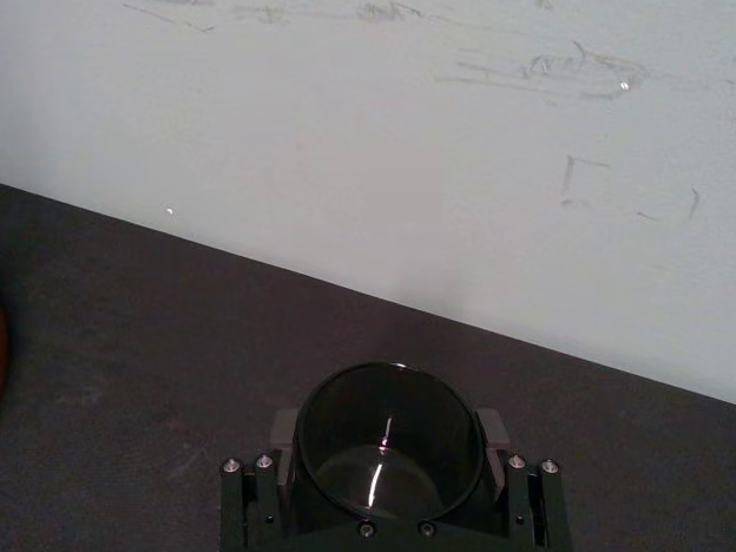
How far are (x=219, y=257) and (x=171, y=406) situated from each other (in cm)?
14.1

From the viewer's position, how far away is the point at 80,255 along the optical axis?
33.4 centimetres

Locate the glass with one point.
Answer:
[388,398]

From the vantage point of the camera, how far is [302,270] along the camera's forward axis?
35.3 centimetres

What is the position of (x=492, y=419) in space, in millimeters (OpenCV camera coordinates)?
(46, 53, 169)

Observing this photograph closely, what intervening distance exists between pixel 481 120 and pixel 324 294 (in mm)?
156

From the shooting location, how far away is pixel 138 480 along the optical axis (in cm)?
20.6

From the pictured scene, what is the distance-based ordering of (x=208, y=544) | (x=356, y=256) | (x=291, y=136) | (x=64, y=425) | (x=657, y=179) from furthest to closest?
1. (x=356, y=256)
2. (x=291, y=136)
3. (x=657, y=179)
4. (x=64, y=425)
5. (x=208, y=544)

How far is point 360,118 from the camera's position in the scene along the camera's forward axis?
0.914 feet

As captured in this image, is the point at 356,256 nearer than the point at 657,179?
No

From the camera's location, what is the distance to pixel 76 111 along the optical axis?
13.18 inches

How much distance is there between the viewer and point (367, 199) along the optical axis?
12.04 inches

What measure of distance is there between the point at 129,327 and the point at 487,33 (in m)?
0.262

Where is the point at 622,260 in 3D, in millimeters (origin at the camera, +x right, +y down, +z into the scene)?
(154, -10, 279)

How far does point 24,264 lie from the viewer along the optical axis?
0.318 m

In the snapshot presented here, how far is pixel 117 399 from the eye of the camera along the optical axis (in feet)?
0.784

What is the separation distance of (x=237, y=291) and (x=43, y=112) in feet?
0.657

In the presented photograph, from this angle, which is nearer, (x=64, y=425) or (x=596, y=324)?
(x=64, y=425)
